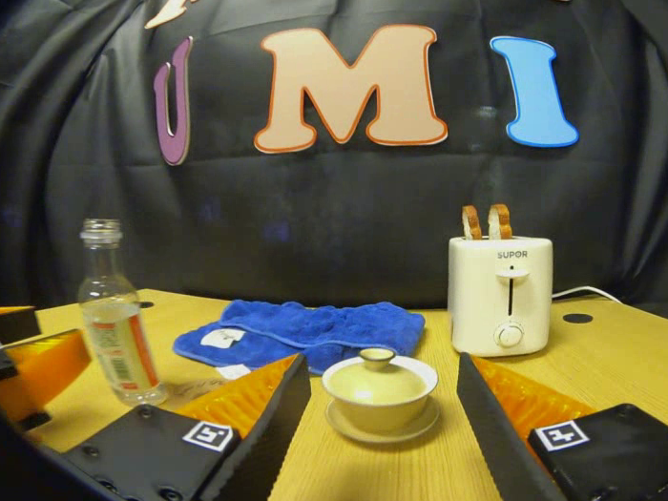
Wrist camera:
What distance separates point (300, 170) from the camera?

~57.7 centimetres

Is the gap between the camera and the white toaster at pixel (500, 295) smaller than 80 centimetres? (yes/no)

yes

Estimate the distance between the camera and point (579, 33).

~36.6 centimetres

Say the depth of the blue towel at pixel (306, 326).

~43.8 centimetres

How far is the blue towel at pixel (306, 326) from point (198, 427)?

~36.6 centimetres

Tell me how far it is between the lidded yellow teacup at pixel (379, 389) and the white toaster at pixel (500, 295).

~21.0 centimetres

Could you tell me how far apart point (579, 33) and point (497, 193) really are?

~58.0 centimetres

